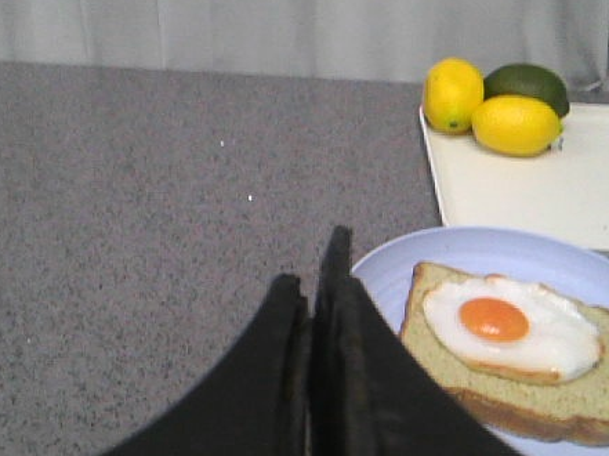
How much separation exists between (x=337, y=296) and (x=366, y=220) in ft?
1.45

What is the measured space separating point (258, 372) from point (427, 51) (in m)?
0.73

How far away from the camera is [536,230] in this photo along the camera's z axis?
0.55 meters

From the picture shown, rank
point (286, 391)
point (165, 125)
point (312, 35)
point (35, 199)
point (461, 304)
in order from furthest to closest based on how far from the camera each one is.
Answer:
point (312, 35), point (165, 125), point (35, 199), point (461, 304), point (286, 391)

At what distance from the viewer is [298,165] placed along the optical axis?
0.62 metres

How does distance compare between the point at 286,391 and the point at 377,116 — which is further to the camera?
the point at 377,116

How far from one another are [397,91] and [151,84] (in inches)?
10.99

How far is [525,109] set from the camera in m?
0.61

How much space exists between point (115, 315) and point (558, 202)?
14.61 inches

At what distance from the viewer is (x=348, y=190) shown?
585 millimetres

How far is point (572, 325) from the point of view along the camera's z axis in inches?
15.92

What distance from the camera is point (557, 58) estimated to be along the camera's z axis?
30.02 inches

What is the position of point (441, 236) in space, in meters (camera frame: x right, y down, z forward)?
(0.098, 0.006, 0.484)

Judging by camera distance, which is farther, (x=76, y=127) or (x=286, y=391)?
(x=76, y=127)

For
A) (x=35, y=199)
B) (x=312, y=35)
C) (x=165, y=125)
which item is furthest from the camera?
(x=312, y=35)

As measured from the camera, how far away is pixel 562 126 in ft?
2.29

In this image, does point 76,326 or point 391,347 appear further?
point 76,326

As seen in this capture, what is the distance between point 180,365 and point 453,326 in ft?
0.54

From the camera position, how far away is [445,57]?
771mm

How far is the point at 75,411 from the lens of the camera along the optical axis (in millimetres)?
394

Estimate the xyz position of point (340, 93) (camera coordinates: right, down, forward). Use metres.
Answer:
(0.041, -0.152, 0.755)

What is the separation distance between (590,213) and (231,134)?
33.8 centimetres

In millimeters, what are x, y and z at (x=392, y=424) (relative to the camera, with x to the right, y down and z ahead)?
(9, 21, 74)
